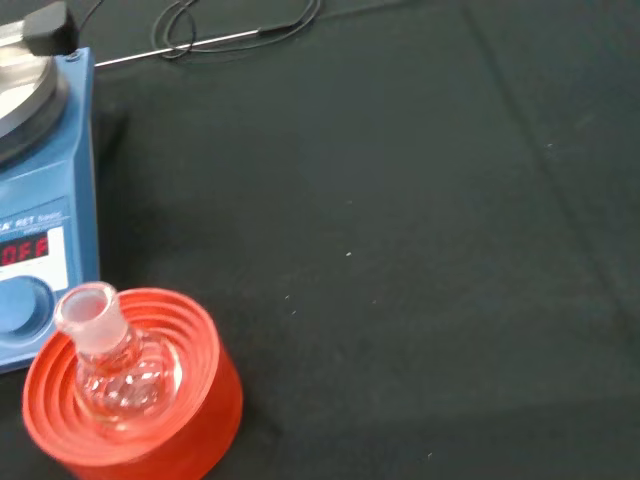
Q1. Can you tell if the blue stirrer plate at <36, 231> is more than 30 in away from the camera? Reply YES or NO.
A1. NO.

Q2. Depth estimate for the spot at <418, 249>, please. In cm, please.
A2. 38.0 cm.

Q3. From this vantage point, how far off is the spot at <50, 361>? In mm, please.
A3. 303 mm.

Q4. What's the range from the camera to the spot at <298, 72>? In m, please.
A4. 0.520 m.

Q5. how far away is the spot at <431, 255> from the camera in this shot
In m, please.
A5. 0.375 m.

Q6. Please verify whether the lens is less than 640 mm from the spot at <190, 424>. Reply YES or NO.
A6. YES.

